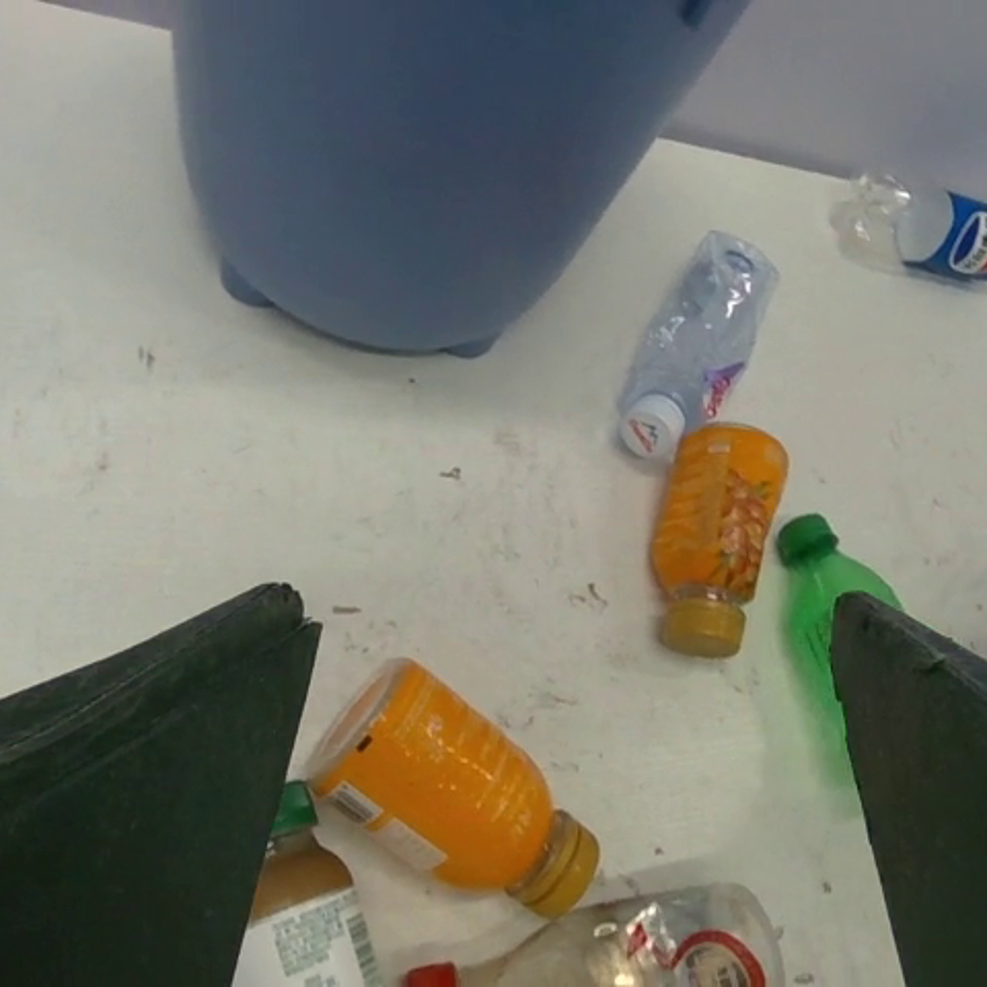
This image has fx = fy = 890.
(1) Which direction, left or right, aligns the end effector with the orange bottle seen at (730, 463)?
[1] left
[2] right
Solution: 2
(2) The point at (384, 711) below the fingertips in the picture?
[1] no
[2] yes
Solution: 2
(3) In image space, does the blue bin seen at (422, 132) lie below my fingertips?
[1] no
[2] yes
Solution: 1
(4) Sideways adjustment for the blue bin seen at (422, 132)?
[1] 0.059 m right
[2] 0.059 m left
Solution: 2
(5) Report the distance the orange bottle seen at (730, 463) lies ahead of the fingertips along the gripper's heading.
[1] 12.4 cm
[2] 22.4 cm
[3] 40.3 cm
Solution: 2
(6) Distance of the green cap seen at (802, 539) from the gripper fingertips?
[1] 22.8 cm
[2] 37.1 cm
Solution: 2
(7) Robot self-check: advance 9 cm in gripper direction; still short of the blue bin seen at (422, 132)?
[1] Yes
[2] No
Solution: 1
